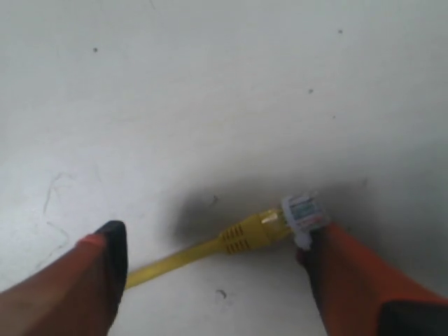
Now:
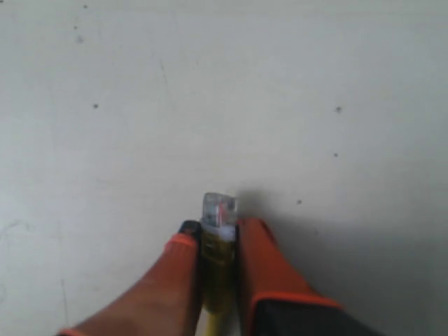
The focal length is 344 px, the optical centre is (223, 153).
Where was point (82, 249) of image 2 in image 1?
[121, 184]
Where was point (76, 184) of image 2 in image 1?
[99, 128]
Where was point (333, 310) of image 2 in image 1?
on the gripper
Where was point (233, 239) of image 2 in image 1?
moved
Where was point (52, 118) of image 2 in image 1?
[61, 72]
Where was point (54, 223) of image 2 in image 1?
[91, 168]
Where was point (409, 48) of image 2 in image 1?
out of view
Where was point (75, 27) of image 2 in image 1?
out of view
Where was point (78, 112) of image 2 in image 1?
[81, 60]
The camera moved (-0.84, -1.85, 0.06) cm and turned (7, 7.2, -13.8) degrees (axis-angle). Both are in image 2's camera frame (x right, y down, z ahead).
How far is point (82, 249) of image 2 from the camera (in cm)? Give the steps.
Match in image 1: (121, 184)
Lens distortion: small
Without the rotation = (121, 184) rotated by (-7, -7.2, 13.8) degrees = (60, 197)
Disparity in y = 197 - 249 = -52 px
Pixels from centre = 197 - 153 = 44 px
Depth = (focal length * move down - pixels from centre * move ahead) / disparity = (344 * (-1.85) - 44 * 0.06) / (-52) = (-636.4 - 2.64) / (-52) = -639.04 / (-52) = 12.3 cm
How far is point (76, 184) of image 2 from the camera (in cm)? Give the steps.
Match in image 1: (99, 128)
Lens distortion: small
Without the rotation = (99, 128) rotated by (-7, -7.2, 13.8) degrees = (54, 134)
Disparity in y = 134 - 184 = -50 px
Pixels from centre = 134 - 153 = -19 px
Depth = (focal length * move down - pixels from centre * move ahead) / disparity = (344 * (-1.85) - (-19) * 0.06) / (-50) = (-636.4 - (-1.14)) / (-50) = -635.26 / (-50) = 12.7 cm
